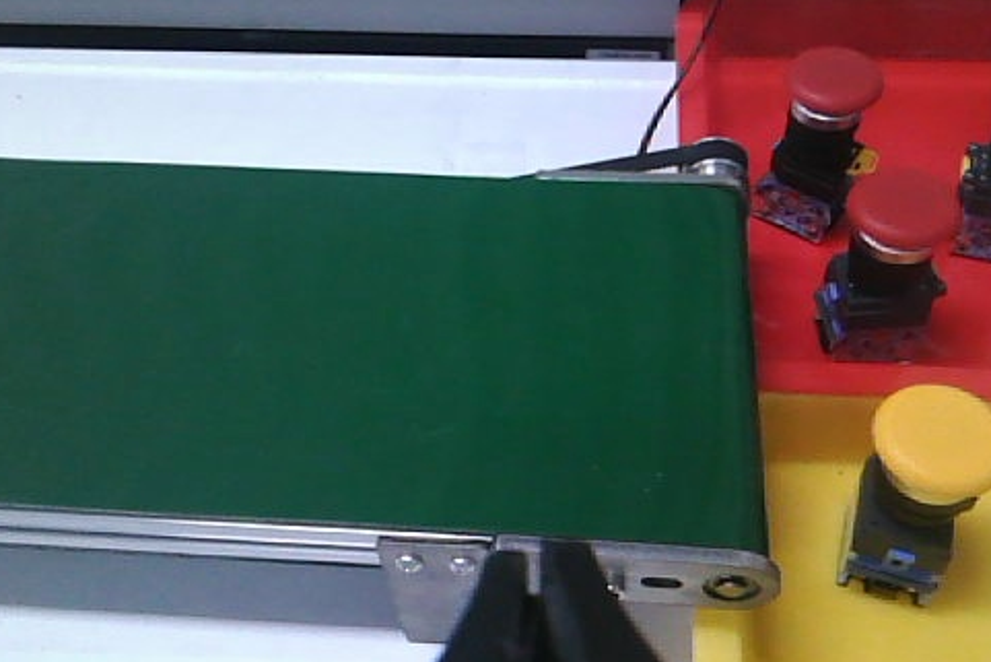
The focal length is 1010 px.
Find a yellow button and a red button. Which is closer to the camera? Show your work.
Yellow button: at (940, 440), depth ≈ 29.2 cm
Red button: at (831, 79), depth ≈ 39.6 cm
Depths: 29.2 < 39.6
Closer to the camera: yellow button
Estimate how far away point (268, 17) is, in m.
0.551
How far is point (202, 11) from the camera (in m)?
0.552
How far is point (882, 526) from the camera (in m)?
0.319
